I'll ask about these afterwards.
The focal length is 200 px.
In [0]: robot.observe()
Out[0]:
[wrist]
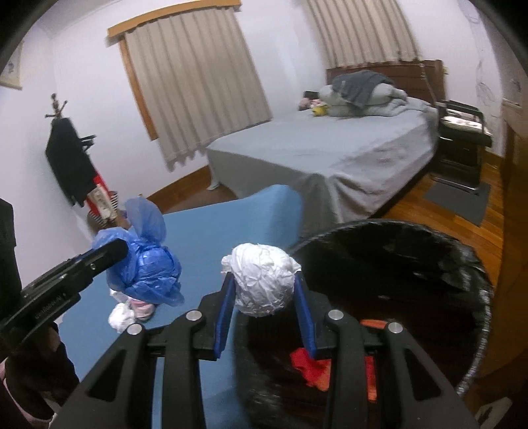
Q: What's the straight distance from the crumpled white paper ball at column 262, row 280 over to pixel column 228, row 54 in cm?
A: about 300.2 centimetres
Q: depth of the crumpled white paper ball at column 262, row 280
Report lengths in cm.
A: about 10.8 centimetres
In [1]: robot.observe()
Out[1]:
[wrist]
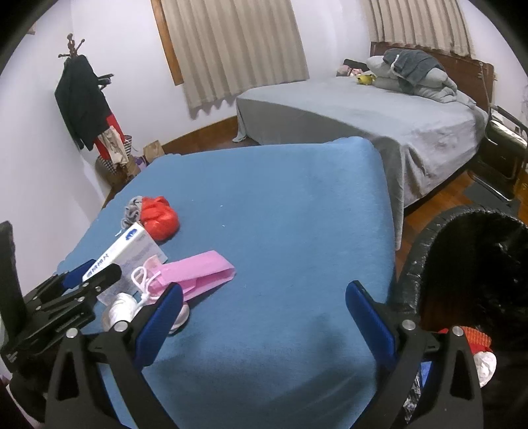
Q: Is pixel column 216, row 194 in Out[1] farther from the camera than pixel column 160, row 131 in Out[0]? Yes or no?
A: no
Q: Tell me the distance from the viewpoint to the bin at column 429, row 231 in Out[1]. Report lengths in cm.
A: about 16.0 centimetres
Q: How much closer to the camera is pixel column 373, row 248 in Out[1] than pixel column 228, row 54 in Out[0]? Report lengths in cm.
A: 177.9 centimetres
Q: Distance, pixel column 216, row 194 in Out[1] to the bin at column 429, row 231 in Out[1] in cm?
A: about 29.5 centimetres
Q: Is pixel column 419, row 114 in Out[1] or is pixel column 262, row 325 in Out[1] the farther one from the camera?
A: pixel column 419, row 114 in Out[1]
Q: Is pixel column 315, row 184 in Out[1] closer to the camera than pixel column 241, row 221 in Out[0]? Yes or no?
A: yes
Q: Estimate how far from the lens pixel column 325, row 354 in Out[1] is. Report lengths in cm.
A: about 12.5 centimetres
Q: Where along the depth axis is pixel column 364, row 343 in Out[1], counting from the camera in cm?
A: about 12.2 centimetres
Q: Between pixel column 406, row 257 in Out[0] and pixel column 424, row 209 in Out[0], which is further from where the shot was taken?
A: pixel column 424, row 209 in Out[0]
